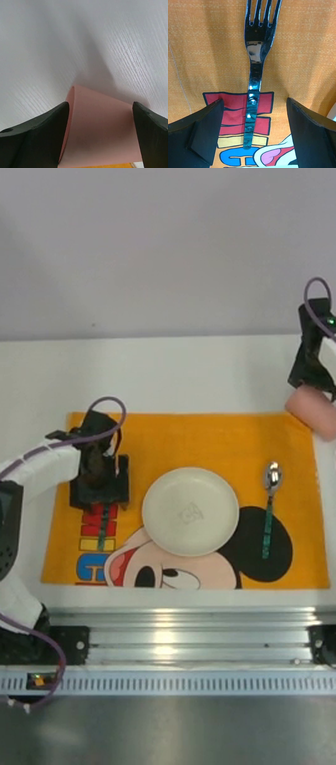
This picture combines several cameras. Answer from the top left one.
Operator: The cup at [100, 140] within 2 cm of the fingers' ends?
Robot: No.
